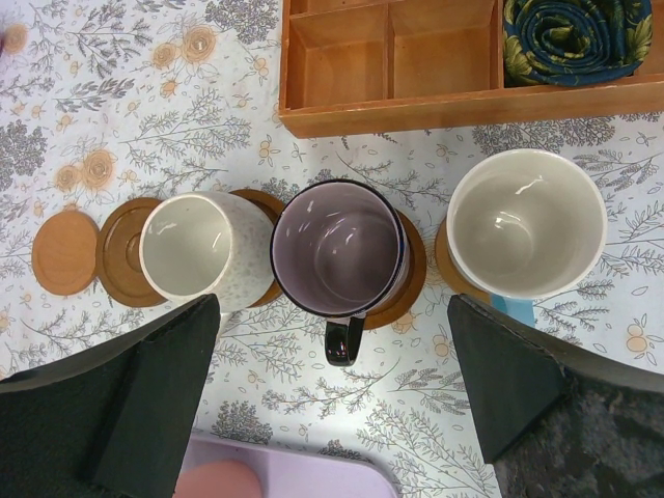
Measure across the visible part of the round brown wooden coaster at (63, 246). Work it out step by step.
Actual size ≈ 8.8 cm
Edge pixels: (61, 295), (67, 212)
Apparent size = √((67 - 61)² + (295 - 212)²) = 83 px
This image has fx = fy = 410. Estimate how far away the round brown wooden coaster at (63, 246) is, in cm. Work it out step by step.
Distance from the camera = focal length × actual size / apparent size = 410 × 8.8 / 83 = 43.5 cm
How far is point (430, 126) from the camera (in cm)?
34.2
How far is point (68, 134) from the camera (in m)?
0.449
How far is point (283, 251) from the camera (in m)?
0.282
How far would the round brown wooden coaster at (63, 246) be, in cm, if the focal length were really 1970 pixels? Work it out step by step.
Distance from the camera = focal length × actual size / apparent size = 1970 × 8.8 / 83 = 208.9 cm
